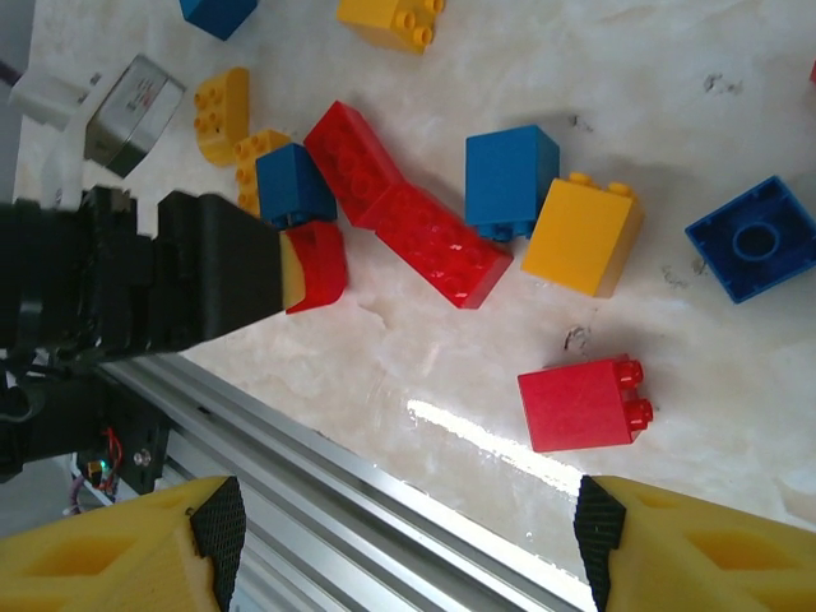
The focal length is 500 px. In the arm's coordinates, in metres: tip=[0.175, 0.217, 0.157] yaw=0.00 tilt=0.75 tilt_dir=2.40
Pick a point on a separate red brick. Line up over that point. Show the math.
Separate red brick: at (580, 406)
Spot straight below the gripper: (583, 411)
Offset right in the picture: about -0.001 m
Offset up in the picture: about 0.002 m
Picture right, in the arm's axes = (cos(yaw), sin(yaw)) = (cos(0.00), sin(0.00)) = (1.000, 0.000)
Picture up, in the arm's axes = (-sin(yaw), cos(yaw)) = (0.000, 1.000)
Move = offset right * picture right + offset up * picture up = -0.001 * (1.000, 0.000) + 0.002 * (0.000, 1.000) = (-0.001, 0.002) m
Target = tip + move = (0.175, 0.217) + (-0.001, 0.002) = (0.174, 0.219) m
Length of the move = sqrt((-0.001)^2 + 0.002^2) = 0.002 m
Lined up before the move (within 0.02 m)? 0.002 < 0.02, so yes
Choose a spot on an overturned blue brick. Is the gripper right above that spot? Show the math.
Overturned blue brick: at (755, 239)
Spot straight below the gripper: (583, 411)
Offset right in the picture: about 0.055 m
Offset up in the picture: about 0.062 m
Picture right, in the arm's axes = (cos(yaw), sin(yaw)) = (cos(0.00), sin(0.00)) = (1.000, 0.000)
Picture up, in the arm's axes = (-sin(yaw), cos(yaw)) = (0.000, 1.000)
Move = offset right * picture right + offset up * picture up = 0.055 * (1.000, 0.000) + 0.062 * (0.000, 1.000) = (0.055, 0.062) m
Target = tip + move = (0.175, 0.217) + (0.055, 0.062) = (0.230, 0.279) m
Length of the move = sqrt(0.055^2 + 0.062^2) = 0.083 m
Lined up (within 0.02 m)? 0.083 >= 0.02, so no
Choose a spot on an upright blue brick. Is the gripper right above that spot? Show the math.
Upright blue brick: at (510, 179)
Spot straight below the gripper: (583, 411)
Offset right in the picture: about -0.028 m
Offset up in the picture: about 0.093 m
Picture right, in the arm's axes = (cos(yaw), sin(yaw)) = (cos(0.00), sin(0.00)) = (1.000, 0.000)
Picture up, in the arm's axes = (-sin(yaw), cos(yaw)) = (0.000, 1.000)
Move = offset right * picture right + offset up * picture up = -0.028 * (1.000, 0.000) + 0.093 * (0.000, 1.000) = (-0.028, 0.093) m
Target = tip + move = (0.175, 0.217) + (-0.028, 0.093) = (0.147, 0.310) m
Length of the move = sqrt((-0.028)^2 + 0.093^2) = 0.097 m
Lined up (within 0.02 m)? 0.097 >= 0.02, so no
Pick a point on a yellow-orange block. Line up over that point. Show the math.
Yellow-orange block: at (584, 236)
Spot straight below the gripper: (583, 411)
Offset right in the picture: about 0.001 m
Offset up in the picture: about 0.066 m
Picture right, in the arm's axes = (cos(yaw), sin(yaw)) = (cos(0.00), sin(0.00)) = (1.000, 0.000)
Picture up, in the arm's axes = (-sin(yaw), cos(yaw)) = (0.000, 1.000)
Move = offset right * picture right + offset up * picture up = 0.001 * (1.000, 0.000) + 0.066 * (0.000, 1.000) = (0.001, 0.066) m
Target = tip + move = (0.175, 0.217) + (0.001, 0.066) = (0.176, 0.283) m
Length of the move = sqrt(0.001^2 + 0.066^2) = 0.066 m
Lined up before the move (within 0.02 m)? 0.066 >= 0.02, so no
